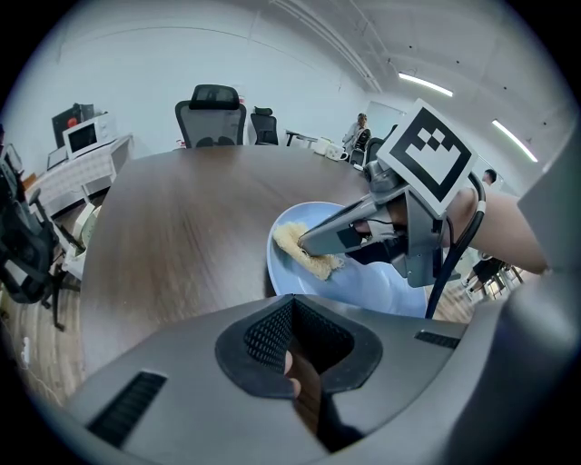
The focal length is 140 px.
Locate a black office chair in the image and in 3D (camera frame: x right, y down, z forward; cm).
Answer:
[215,114], at (-57.2, -85.7, 77.2)

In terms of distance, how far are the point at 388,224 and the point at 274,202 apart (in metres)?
0.22

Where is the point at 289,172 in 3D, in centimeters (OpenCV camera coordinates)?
(-1.1, -19.4, 44.6)

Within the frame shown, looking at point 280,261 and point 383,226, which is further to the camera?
point 280,261

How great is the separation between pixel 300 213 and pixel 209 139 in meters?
1.10

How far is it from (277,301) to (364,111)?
639.2cm

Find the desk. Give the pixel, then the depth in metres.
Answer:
[181, 217], 0.188 metres

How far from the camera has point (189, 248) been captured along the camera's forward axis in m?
0.16

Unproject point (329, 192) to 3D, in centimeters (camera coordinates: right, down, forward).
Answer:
(11.2, -11.5, 40.6)

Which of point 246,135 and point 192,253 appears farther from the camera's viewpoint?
point 246,135

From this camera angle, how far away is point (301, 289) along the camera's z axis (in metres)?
0.15

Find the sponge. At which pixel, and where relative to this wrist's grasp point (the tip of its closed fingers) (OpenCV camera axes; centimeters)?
(307, 261), offset (1.0, -1.6, 5.1)

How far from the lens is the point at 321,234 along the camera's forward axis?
142mm

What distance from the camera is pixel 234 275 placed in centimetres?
15.0

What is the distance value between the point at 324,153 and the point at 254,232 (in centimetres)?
87.8

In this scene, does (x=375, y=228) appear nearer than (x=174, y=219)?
Yes

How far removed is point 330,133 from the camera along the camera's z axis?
3704mm

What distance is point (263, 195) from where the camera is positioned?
29.3cm

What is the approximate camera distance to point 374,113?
11.529 ft

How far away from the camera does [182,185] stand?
0.25 meters
